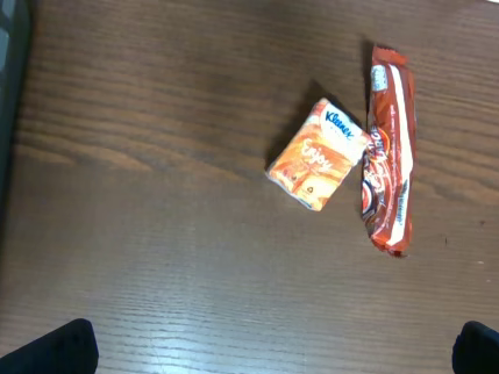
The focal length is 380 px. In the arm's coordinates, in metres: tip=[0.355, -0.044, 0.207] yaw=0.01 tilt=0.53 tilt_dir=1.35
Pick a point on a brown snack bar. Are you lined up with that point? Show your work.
Brown snack bar: at (392, 122)
Going straight down, the gripper lands at: (235, 266)
Gap right in the image: about 0.122 m
Gap up in the image: about 0.118 m
Image right, in the arm's axes = (cos(yaw), sin(yaw)) = (cos(0.01), sin(0.01)) = (1.000, 0.010)
Image up, in the arm's axes = (-sin(yaw), cos(yaw)) = (-0.010, 1.000)
Move = gap right * image right + gap up * image up = 0.122 * (1.000, 0.010) + 0.118 * (-0.010, 1.000) = (0.121, 0.119) m
Target = tip + move = (0.355, -0.044) + (0.121, 0.119) = (0.476, 0.075) m
Length of the move = sqrt(0.121^2 + 0.119^2) = 0.170 m
Lined up (within 0.02 m)? 0.170 >= 0.02, so no
